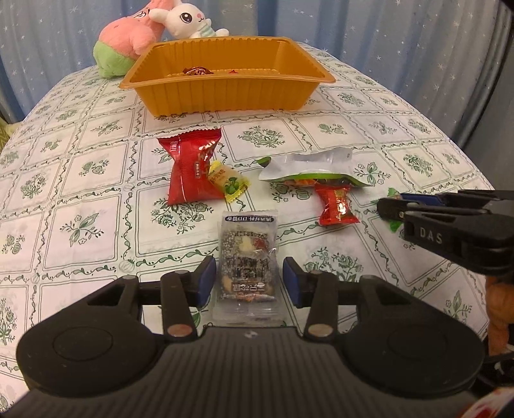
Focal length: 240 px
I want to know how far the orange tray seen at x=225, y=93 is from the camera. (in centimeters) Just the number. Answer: 27.3
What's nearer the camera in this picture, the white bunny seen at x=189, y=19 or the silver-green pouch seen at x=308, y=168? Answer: silver-green pouch
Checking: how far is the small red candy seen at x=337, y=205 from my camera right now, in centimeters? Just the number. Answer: 19.0
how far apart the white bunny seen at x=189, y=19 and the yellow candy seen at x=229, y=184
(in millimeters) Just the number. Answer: 433
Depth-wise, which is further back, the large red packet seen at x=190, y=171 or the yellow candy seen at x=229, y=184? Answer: yellow candy
